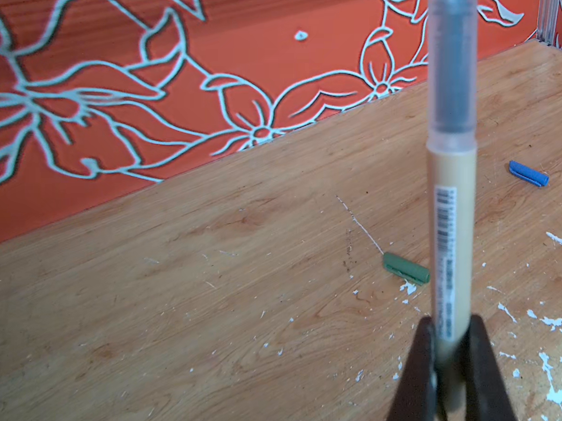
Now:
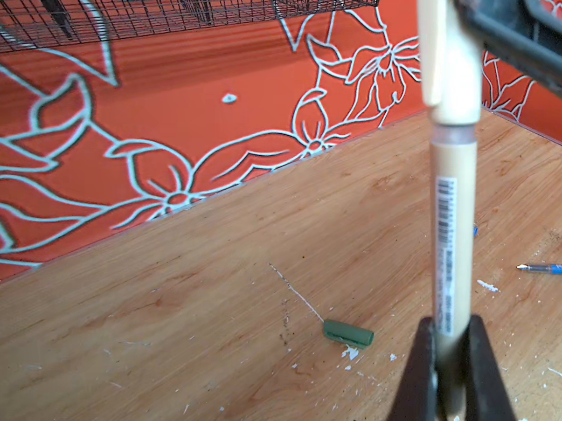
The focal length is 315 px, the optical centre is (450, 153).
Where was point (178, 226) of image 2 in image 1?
[261, 156]
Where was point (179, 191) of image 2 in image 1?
[263, 125]
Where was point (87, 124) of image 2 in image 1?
[184, 57]
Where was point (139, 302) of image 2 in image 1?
[229, 218]
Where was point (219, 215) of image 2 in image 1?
[295, 149]
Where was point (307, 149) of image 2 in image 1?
[374, 91]
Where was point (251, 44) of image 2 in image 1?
out of view
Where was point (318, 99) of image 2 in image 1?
[384, 39]
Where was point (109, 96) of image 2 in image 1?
[199, 31]
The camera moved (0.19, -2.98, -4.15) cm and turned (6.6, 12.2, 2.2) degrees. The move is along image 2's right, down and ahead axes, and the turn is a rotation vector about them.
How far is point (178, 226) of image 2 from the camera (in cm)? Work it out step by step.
In image 1: (261, 156)
Lens distortion: small
With the camera's turn undone = (261, 156) rotated by (-6.6, -12.2, -2.2) degrees = (153, 207)
Shift in x = 153 - 178 = -25 px
Pixels from centre = 153 - 450 = -297 px
Depth = (focal length × move right - pixels from centre × move ahead) / shift = (315 × 0.19 - (-297) × (-4.15)) / (-25) = (59.85 - 1232.55) / (-25) = -1172.7 / (-25) = 46.9 cm
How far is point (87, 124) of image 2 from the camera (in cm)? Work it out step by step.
In image 1: (184, 57)
Lens distortion: small, but non-square pixels can throw off triangulation
Depth ≈ 41.4 cm
